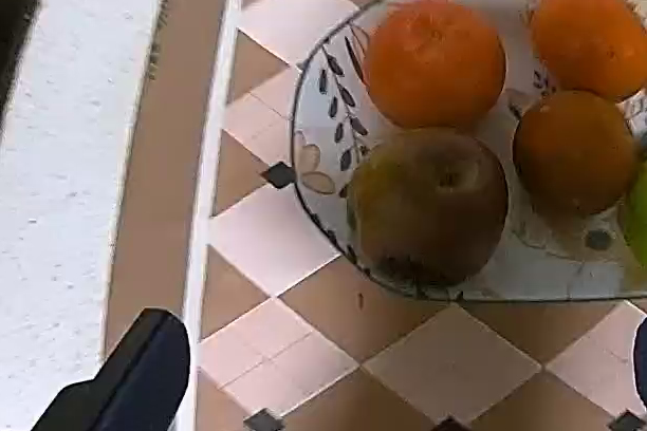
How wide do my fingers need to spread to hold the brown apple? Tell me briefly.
Maybe 0.064 m.

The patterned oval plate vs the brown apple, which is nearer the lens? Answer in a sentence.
The nearer one is the brown apple.

